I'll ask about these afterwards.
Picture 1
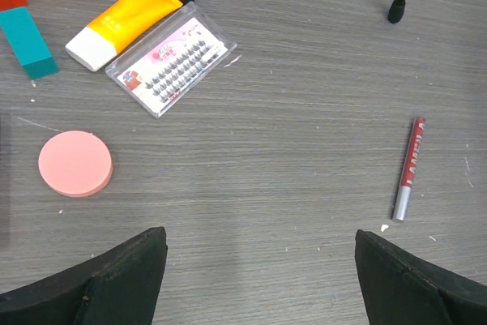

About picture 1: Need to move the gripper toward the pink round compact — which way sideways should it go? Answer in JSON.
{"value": "left"}
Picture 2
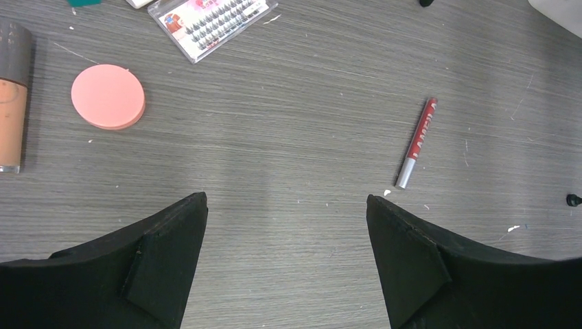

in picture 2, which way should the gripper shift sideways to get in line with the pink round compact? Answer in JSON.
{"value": "left"}
